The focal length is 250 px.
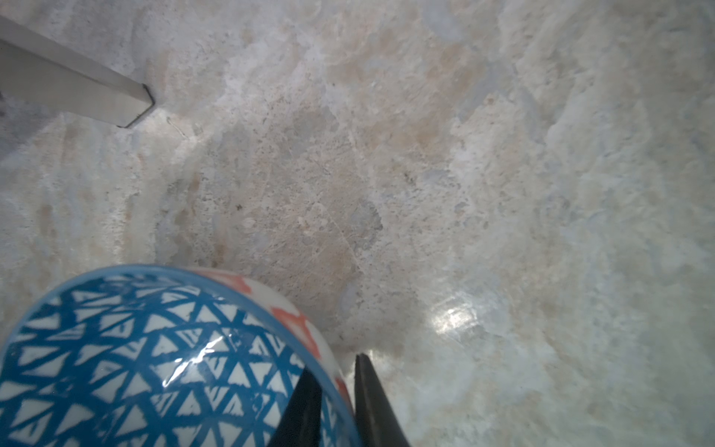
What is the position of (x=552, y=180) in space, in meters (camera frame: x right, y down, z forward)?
(0.085, -0.016, 0.099)

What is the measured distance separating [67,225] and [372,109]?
16.7 cm

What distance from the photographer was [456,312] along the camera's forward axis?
11.0 centimetres

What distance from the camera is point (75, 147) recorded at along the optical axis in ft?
0.416

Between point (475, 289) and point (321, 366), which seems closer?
point (321, 366)

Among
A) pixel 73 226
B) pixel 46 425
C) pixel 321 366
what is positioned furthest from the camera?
pixel 73 226

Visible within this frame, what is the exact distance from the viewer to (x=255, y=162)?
115mm

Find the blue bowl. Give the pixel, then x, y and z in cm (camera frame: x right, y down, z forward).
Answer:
(154,368), at (-7.8, 5.8, 10.7)

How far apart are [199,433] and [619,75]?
0.716 feet

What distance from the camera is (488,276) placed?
0.349 ft

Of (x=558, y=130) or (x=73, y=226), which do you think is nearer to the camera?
(x=558, y=130)

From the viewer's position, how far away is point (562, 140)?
0.097 m

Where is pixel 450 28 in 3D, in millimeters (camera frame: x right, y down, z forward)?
(44, -72, 98)

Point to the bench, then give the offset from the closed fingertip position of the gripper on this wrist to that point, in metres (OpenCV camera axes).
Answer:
(387, 154), offset (0.022, -0.078, 0.012)

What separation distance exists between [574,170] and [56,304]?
177 mm

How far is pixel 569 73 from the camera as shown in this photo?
9.4 centimetres

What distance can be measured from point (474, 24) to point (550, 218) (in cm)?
7.8

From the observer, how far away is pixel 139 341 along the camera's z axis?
0.330 ft

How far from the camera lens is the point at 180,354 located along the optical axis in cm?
11.0
